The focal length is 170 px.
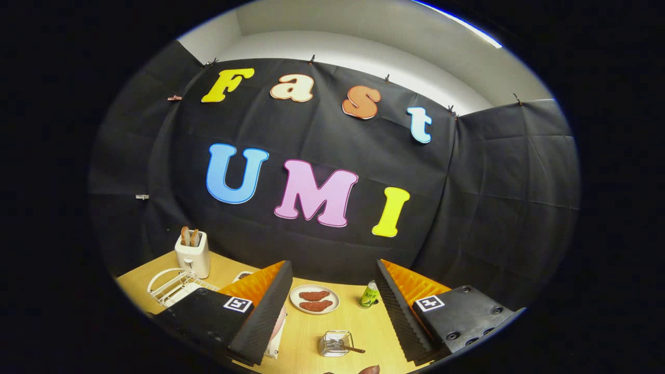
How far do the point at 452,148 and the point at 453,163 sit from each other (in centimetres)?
12.4

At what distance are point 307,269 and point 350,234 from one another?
12.08 inches

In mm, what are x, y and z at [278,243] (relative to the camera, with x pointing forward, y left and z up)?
(755, 281, -274)

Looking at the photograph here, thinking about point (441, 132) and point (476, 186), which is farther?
point (441, 132)

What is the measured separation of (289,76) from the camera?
27.48 inches

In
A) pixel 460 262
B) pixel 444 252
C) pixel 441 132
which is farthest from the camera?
pixel 441 132

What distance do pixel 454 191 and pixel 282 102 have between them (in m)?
1.147

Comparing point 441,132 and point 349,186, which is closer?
point 349,186

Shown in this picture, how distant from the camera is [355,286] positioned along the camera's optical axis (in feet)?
2.279

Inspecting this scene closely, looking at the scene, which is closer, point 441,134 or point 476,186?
point 476,186

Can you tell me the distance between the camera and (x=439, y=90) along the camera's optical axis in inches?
34.97

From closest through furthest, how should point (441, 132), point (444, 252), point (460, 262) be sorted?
point (460, 262) < point (444, 252) < point (441, 132)

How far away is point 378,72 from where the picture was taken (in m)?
0.800

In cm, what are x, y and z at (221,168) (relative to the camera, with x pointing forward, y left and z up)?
(67.7, 55.3, 14.2)

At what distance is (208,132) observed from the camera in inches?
25.30

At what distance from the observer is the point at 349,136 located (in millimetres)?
786

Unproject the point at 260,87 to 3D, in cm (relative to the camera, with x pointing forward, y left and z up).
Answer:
(67.3, 41.3, 66.1)

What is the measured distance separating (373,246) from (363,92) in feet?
3.207

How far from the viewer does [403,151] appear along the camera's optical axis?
85.0 centimetres

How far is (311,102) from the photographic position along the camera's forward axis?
732mm

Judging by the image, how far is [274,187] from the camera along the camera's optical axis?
2.417ft

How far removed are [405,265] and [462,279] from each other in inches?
15.48

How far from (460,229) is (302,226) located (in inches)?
34.69
